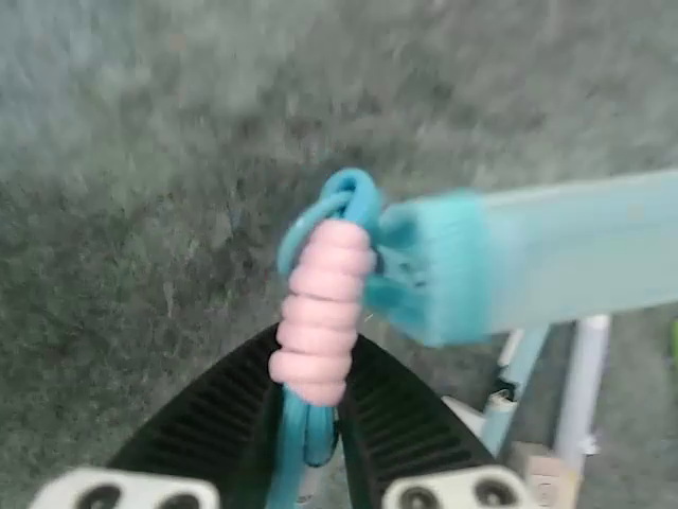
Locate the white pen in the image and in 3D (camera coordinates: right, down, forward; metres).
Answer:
(583, 371), at (0.102, 0.051, 0.209)

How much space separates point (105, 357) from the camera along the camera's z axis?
18.2 cm

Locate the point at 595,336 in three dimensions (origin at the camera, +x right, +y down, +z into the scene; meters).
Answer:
(0.108, 0.036, 0.211)

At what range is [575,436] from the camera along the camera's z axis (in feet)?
0.672

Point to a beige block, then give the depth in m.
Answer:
(540, 478), 0.197 m

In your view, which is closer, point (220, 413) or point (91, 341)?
point (220, 413)

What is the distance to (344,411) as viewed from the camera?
0.103 metres

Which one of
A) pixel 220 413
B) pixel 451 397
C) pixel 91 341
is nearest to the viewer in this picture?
pixel 220 413

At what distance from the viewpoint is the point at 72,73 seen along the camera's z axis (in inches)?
7.17

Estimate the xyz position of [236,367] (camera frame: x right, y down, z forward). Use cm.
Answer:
(-2.5, 2.5, 10.8)

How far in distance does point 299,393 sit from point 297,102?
0.427ft

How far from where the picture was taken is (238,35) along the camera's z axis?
0.631 ft

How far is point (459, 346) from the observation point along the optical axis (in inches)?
8.21

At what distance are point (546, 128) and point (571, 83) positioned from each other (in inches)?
0.96

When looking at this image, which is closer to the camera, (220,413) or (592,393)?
(220,413)

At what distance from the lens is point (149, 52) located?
0.187 meters

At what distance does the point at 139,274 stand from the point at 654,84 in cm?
24.1

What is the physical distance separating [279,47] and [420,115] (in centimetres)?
6.4

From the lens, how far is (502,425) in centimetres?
20.1
